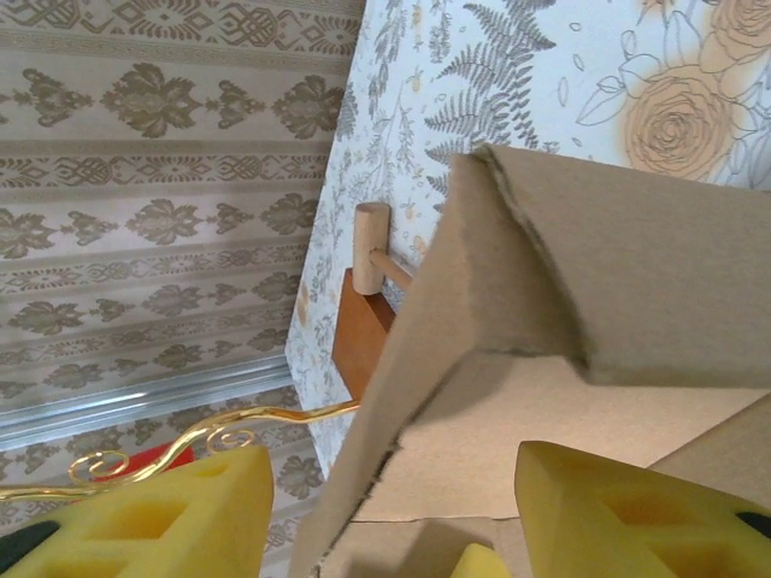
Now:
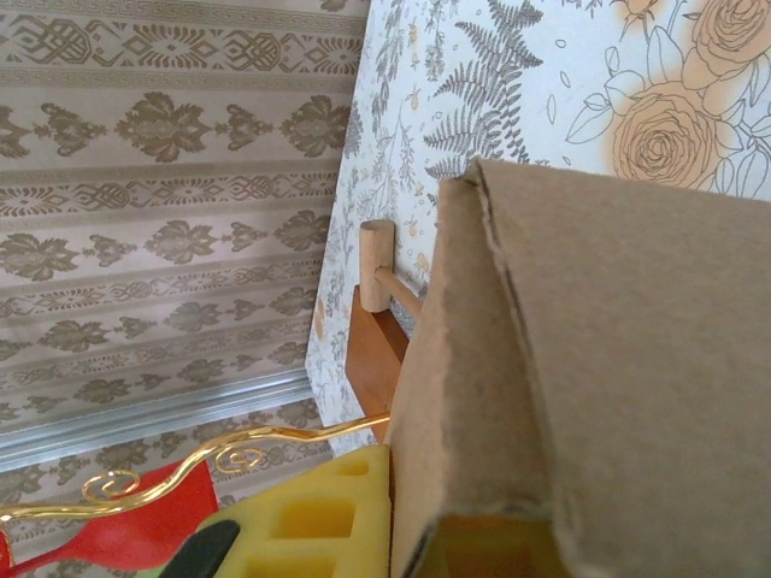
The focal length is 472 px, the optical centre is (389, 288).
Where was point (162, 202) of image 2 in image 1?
[146, 180]
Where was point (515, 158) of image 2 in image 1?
[522, 140]
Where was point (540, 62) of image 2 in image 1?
[553, 44]
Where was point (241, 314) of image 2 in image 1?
[222, 299]
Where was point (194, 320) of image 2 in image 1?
[174, 304]
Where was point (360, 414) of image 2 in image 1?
[347, 398]
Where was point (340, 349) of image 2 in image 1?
[325, 334]
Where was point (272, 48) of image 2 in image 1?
[269, 24]
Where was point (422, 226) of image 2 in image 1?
[420, 209]
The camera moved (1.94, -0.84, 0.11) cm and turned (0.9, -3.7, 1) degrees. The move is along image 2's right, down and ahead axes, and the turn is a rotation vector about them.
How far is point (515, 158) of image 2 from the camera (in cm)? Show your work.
In image 1: (522, 140)
Lens distortion: small
With the camera's turn undone = (522, 140) rotated by (-0.9, 3.7, -1) degrees = (552, 143)
Disparity in x = 552 - 515 = 37 px
Pixels from centre = 552 - 389 = 163 px
Depth = (focal length · move right - pixels from centre · move ahead) / disparity = (472 · 1.94 - 163 · 0.11) / 37 = (915.68 - 17.93) / 37 = 897.75 / 37 = 24.3 cm
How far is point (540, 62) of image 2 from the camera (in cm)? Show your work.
In image 1: (553, 44)
Lens distortion: small
With the camera's turn undone = (553, 44) rotated by (-0.9, 3.7, -1) degrees = (582, 44)
Disparity in x = 582 - 540 = 42 px
Pixels from centre = 582 - 389 = 193 px
Depth = (focal length · move right - pixels from centre · move ahead) / disparity = (472 · 1.94 - 193 · 0.11) / 42 = (915.68 - 21.23) / 42 = 894.45 / 42 = 21.3 cm
